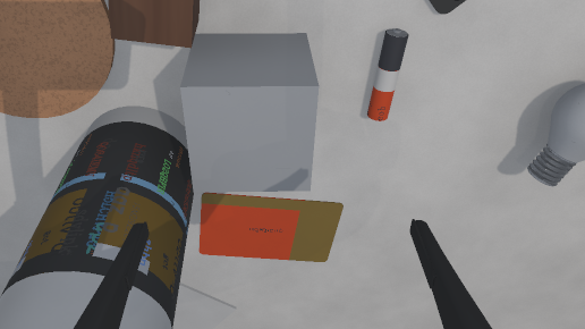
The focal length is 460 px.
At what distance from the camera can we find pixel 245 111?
17.6 cm

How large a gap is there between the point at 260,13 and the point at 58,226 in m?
0.12

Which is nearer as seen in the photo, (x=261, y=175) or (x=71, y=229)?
(x=71, y=229)

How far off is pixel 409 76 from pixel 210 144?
0.11 metres

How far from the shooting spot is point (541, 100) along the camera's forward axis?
0.801 feet

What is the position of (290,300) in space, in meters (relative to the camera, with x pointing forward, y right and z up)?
(0.335, -0.001, -0.100)

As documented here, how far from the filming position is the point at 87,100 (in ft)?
0.72

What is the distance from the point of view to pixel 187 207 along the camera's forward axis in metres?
0.21

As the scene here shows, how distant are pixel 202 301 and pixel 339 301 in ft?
0.33

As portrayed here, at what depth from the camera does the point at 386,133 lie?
25.0 centimetres

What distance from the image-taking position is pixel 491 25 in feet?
0.71

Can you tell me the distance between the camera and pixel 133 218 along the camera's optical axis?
17.1 cm

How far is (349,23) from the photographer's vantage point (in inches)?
8.32

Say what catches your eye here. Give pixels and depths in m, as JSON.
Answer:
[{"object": "battery", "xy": [387, 74], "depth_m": 0.217}, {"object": "card", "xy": [268, 227], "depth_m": 0.287}, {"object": "cube", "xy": [251, 111], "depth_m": 0.176}, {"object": "coaster", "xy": [10, 34], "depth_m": 0.198}, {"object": "bottle", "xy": [85, 241], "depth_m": 0.155}, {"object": "bulb", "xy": [582, 129], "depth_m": 0.220}]

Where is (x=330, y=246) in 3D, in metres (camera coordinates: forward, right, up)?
(0.301, 0.025, -0.054)

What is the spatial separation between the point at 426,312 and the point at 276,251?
13.7cm
